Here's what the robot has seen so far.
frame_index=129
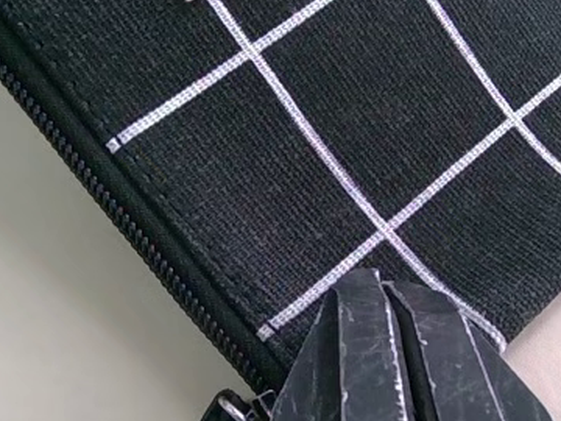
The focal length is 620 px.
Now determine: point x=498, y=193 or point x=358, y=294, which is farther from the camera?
point x=498, y=193

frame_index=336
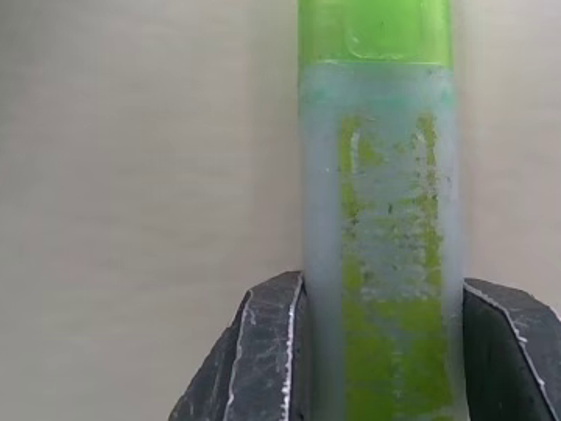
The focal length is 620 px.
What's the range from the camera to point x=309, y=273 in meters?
0.090 meters

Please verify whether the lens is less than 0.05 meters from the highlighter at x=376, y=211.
no

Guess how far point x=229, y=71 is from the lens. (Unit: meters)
0.111 meters

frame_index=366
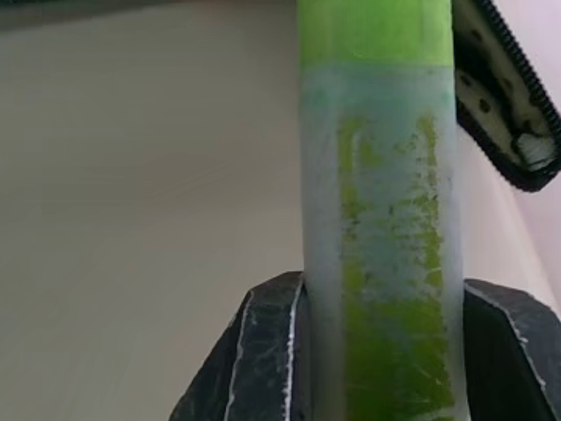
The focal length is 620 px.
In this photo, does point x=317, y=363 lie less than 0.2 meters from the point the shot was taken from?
yes

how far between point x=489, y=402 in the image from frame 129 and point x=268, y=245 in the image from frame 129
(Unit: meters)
0.049 meters

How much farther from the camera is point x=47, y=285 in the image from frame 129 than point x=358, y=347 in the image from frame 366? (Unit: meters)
0.028 meters

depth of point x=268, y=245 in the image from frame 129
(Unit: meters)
0.103 meters

